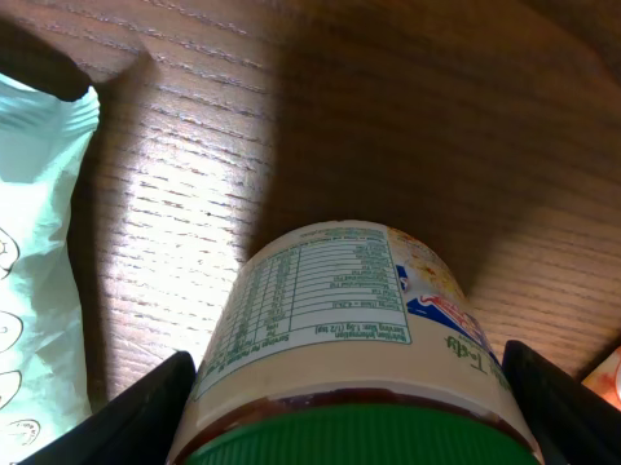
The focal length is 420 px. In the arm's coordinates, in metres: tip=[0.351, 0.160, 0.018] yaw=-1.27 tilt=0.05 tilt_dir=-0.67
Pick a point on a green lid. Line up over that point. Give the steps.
Green lid: at (359, 444)
Where the gripper would land: (337, 306)
Gap right in the picture: about 0.000 m
Gap up in the picture: about 0.022 m, ignoring height (the point only appears below the landing spot because of the viewpoint)
Picture right, in the arm's axes = (cos(yaw), sin(yaw)) = (cos(-1.27), sin(-1.27)) = (0.296, -0.955)
Picture up, in the arm's axes = (-sin(yaw), cos(yaw)) = (0.955, 0.296)
Move = gap right * picture right + gap up * picture up = 0.000 * (0.296, -0.955) + 0.022 * (0.955, 0.296) = (0.021, 0.007) m
Target = tip + move = (0.351, 0.160) + (0.021, 0.007) = (0.372, 0.167) m
Distance to move = sqrt(0.021^2 + 0.007^2) = 0.022 m
Lined up to begin with (within 0.02 m)? 0.022 >= 0.02, so no
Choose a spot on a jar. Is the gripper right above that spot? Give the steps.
Jar: at (344, 304)
Where the gripper would land: (337, 306)
Gap right in the picture: about 0.000 m
Gap up in the picture: about 0.026 m
Picture right, in the arm's axes = (cos(yaw), sin(yaw)) = (cos(-1.27), sin(-1.27)) = (0.296, -0.955)
Picture up, in the arm's axes = (-sin(yaw), cos(yaw)) = (0.955, 0.296)
Move = gap right * picture right + gap up * picture up = 0.000 * (0.296, -0.955) + 0.026 * (0.955, 0.296) = (0.025, 0.008) m
Target = tip + move = (0.351, 0.160) + (0.025, 0.008) = (0.376, 0.168) m
Distance to move = sqrt(0.025^2 + 0.008^2) = 0.026 m
Lined up (within 0.02 m)? 0.026 >= 0.02, so no
